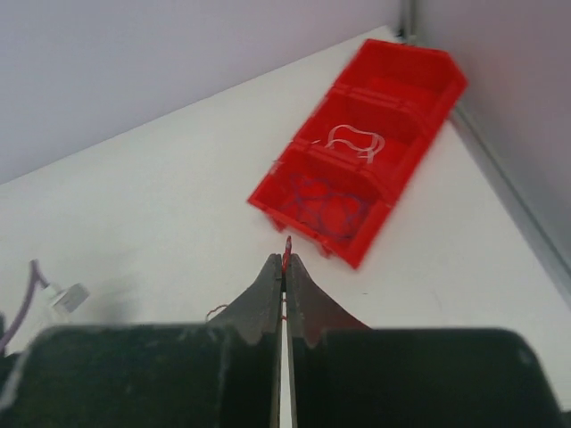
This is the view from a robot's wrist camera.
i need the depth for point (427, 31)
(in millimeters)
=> 653
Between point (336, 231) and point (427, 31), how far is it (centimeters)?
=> 43.9
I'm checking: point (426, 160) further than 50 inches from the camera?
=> no
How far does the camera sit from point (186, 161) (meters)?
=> 0.694
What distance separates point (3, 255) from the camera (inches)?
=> 28.6
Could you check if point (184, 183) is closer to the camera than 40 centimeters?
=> no
